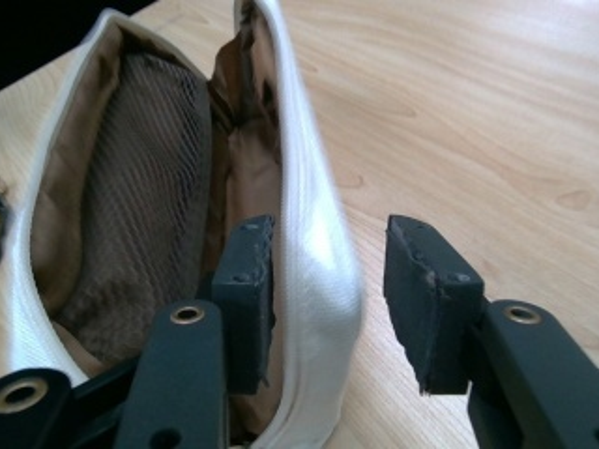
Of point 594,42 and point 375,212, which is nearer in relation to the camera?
point 375,212

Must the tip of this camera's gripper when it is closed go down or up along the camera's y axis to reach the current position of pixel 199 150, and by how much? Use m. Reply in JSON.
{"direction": "up", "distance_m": 0.046}

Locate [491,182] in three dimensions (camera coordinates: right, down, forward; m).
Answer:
(0.102, -0.022, 0.217)

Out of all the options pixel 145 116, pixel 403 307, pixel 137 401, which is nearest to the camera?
pixel 137 401

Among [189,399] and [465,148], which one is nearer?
[189,399]

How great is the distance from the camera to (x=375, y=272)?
201mm

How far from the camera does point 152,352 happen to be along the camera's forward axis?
0.06m

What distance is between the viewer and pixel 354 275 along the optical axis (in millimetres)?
97

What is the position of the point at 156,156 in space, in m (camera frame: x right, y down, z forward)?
(-0.065, -0.031, 0.183)

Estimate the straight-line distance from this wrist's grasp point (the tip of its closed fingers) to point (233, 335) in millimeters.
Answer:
45

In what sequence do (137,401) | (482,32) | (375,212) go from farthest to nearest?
(482,32)
(375,212)
(137,401)

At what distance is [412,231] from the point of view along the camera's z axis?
9.4 centimetres

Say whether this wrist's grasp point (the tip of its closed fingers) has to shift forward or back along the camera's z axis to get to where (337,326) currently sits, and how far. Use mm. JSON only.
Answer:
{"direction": "back", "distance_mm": 18}

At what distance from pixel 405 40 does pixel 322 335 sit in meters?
0.29

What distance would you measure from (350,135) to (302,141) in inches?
6.25

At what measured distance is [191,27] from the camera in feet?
1.40

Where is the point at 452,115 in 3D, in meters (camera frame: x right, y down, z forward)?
(0.095, -0.068, 0.254)

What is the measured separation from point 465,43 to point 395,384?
0.25 m

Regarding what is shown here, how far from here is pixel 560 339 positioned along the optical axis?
64mm

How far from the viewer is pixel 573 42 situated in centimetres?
26.8

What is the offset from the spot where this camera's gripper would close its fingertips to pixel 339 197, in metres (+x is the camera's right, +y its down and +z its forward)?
(0.015, -0.024, 0.123)

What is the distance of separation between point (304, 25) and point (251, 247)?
0.34 metres

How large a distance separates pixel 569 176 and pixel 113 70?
9.05 inches

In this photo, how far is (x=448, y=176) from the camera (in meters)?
0.23

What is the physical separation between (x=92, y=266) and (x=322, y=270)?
87 mm

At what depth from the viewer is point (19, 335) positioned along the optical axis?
0.09 m

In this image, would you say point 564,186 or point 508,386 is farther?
point 564,186
